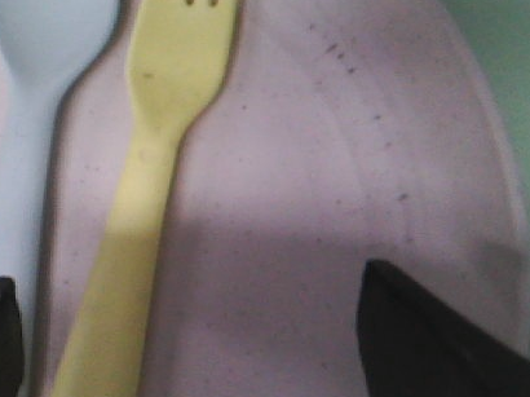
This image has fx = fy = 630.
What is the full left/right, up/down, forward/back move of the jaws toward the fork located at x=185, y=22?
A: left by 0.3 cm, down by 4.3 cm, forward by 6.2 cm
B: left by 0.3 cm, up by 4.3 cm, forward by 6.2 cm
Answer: B: left by 0.3 cm, up by 4.3 cm, forward by 6.2 cm
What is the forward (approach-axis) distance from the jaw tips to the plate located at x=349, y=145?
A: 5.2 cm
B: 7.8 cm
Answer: A: 5.2 cm
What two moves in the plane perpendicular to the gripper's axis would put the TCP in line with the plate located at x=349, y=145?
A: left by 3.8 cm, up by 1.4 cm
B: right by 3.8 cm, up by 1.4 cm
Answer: B: right by 3.8 cm, up by 1.4 cm
